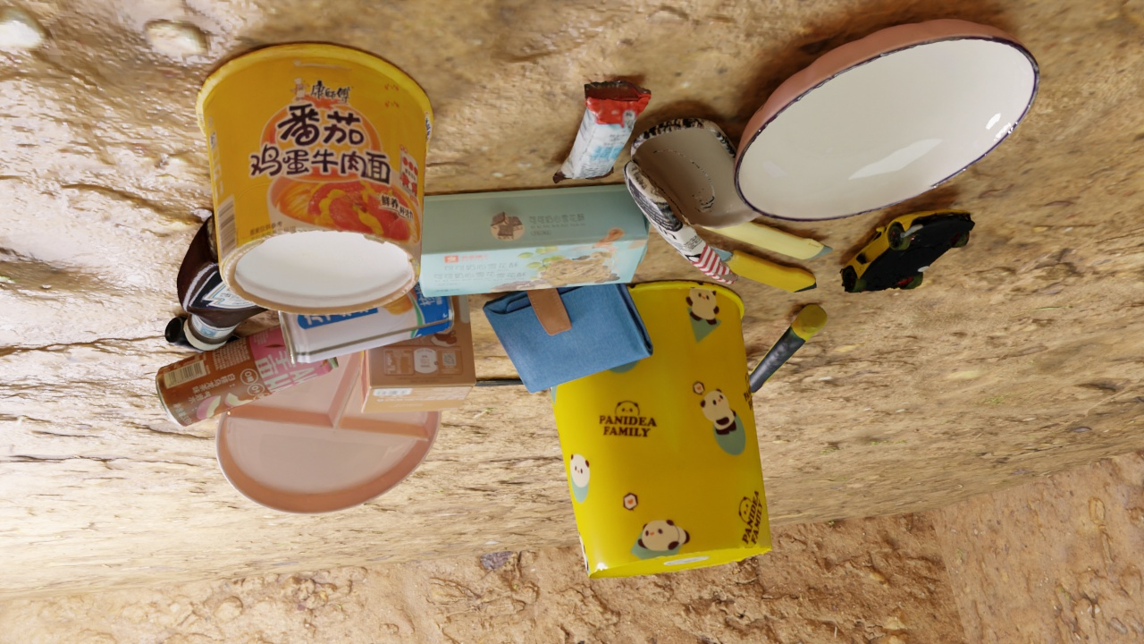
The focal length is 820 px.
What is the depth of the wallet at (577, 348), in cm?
75.6
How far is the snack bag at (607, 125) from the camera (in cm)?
53.6
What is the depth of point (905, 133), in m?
0.521
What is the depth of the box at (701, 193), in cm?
59.1
